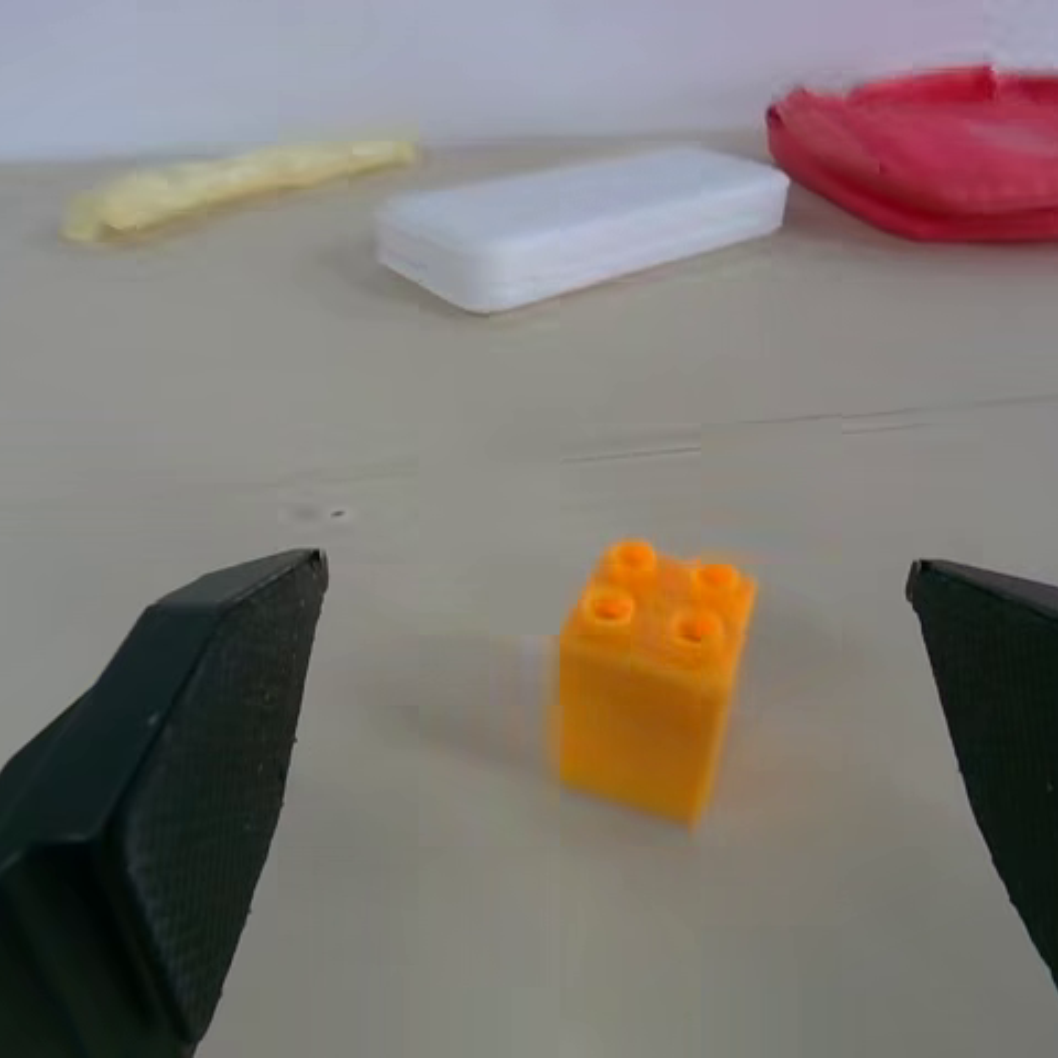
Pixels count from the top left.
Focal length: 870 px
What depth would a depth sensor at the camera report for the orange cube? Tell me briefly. Estimated at 15.2 cm.
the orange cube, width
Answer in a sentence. My estimate is 3.2 cm.
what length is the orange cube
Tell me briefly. About 4.8 cm, I think.
